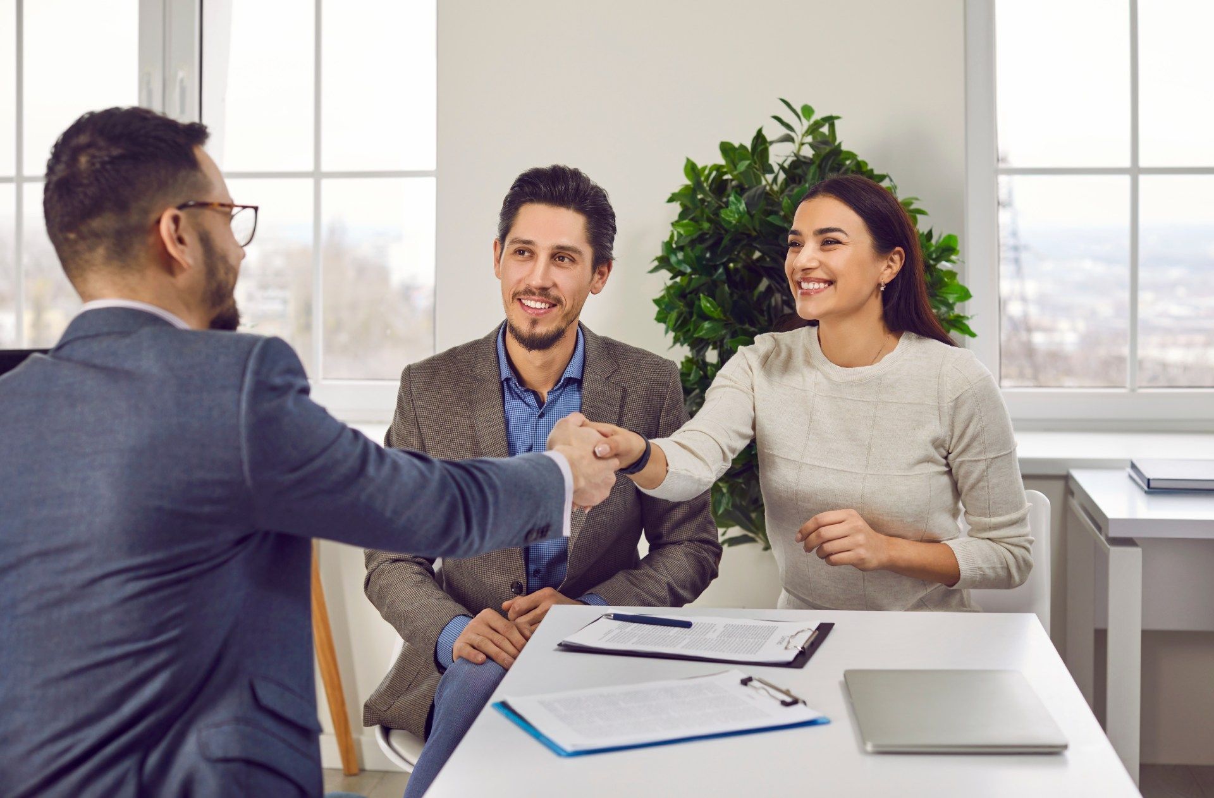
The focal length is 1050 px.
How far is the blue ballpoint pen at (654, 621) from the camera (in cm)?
158.3
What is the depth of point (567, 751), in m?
1.183
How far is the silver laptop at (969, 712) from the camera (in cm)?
118.9
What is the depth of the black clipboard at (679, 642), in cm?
143.9
